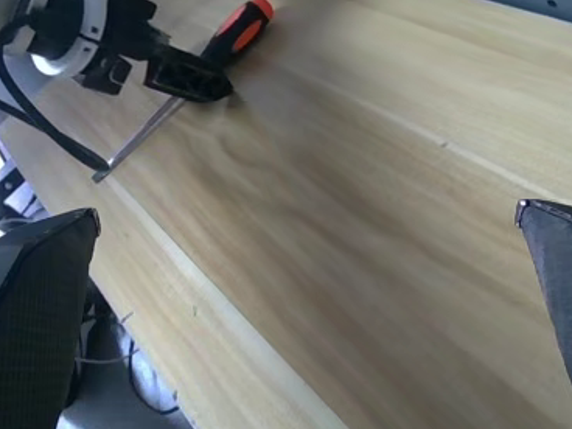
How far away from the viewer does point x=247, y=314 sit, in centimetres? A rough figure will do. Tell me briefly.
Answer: The range from the camera to point x=247, y=314 is 31 centimetres.
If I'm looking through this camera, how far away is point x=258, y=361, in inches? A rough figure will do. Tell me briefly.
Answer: The distance between the lens and point x=258, y=361 is 12 inches.
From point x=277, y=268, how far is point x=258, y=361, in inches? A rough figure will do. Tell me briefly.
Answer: distance from point x=277, y=268 to point x=258, y=361 is roughly 2 inches
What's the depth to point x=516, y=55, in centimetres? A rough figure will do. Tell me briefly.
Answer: From where the picture was taken, point x=516, y=55 is about 33 centimetres away.
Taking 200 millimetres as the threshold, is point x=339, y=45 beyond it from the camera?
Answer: Yes
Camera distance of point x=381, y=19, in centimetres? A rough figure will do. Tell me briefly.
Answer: The estimated depth of point x=381, y=19 from the camera is 40 centimetres.
